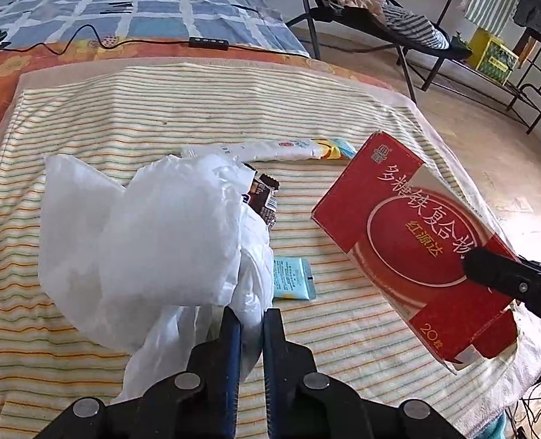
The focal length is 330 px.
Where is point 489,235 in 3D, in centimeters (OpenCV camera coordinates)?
(12.3, 0.7, 15.2)

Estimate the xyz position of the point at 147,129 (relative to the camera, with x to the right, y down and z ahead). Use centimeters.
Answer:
(-12.3, -9.2, 30.6)

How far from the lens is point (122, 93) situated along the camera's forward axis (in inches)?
12.81

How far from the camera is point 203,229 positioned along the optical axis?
0.291ft

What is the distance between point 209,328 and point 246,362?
22 mm

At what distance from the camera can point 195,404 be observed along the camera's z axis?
0.231ft

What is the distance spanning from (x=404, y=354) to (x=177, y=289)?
228 millimetres

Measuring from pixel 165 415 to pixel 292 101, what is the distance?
0.408 meters

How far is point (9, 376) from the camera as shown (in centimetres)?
13.7

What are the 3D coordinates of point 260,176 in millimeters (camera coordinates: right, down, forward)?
(-9, -39, 300)

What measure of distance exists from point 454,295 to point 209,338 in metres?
0.143

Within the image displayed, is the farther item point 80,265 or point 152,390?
point 80,265

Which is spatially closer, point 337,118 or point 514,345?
point 514,345

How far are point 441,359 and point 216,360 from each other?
15.5 centimetres

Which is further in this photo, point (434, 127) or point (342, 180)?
point (434, 127)

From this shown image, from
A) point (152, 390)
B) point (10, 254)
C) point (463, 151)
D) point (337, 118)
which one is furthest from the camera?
point (463, 151)

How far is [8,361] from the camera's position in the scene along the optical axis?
141mm

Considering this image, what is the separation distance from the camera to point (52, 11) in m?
0.578

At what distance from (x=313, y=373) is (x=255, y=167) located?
25.3 cm

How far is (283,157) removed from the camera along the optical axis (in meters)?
0.317

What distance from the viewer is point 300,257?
26.9 cm

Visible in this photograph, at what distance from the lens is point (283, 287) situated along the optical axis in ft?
0.786

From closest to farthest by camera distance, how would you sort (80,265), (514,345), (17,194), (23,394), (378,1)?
(80,265) < (23,394) < (17,194) < (514,345) < (378,1)
